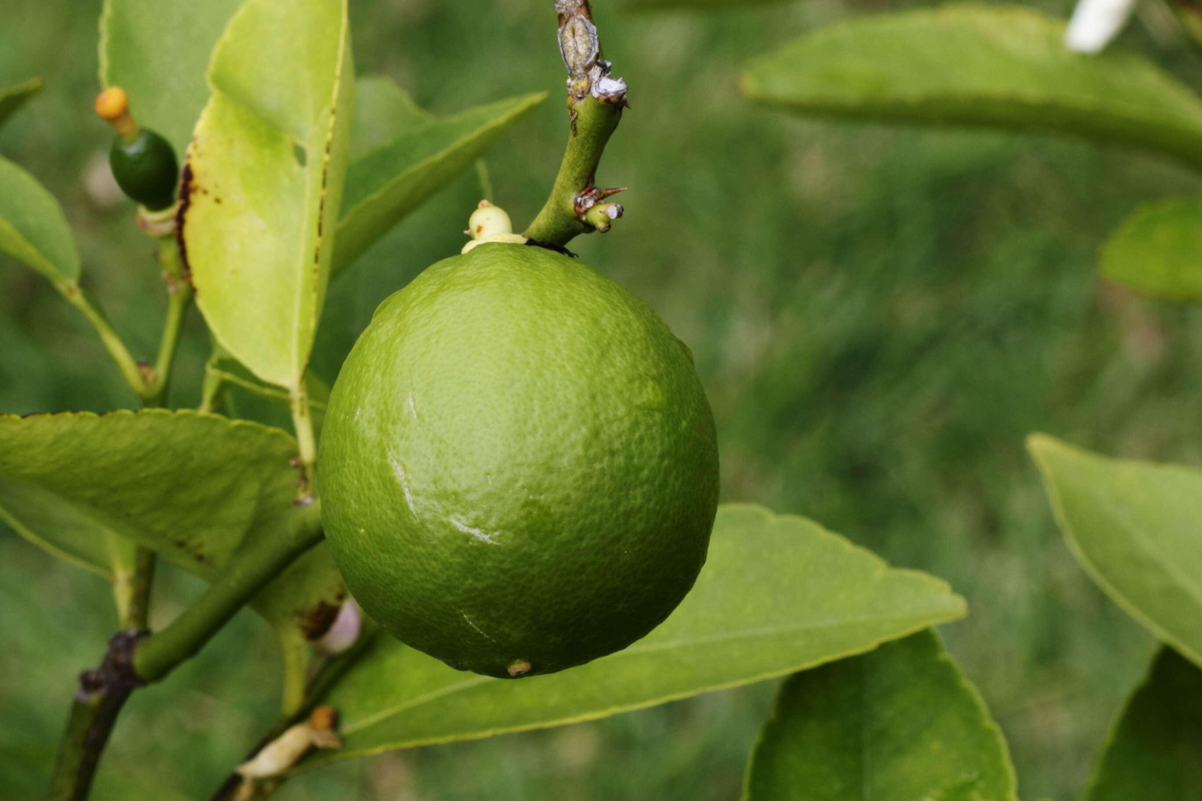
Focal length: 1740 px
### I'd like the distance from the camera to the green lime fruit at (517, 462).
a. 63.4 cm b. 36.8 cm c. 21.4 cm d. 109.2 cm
c

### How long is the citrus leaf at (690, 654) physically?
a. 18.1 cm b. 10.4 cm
b

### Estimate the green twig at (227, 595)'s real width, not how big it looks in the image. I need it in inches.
0.2 in

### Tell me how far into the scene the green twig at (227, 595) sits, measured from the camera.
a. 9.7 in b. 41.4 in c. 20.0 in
a

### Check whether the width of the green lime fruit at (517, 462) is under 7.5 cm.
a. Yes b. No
a

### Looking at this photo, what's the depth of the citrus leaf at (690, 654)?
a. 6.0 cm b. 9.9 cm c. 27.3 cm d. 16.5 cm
c

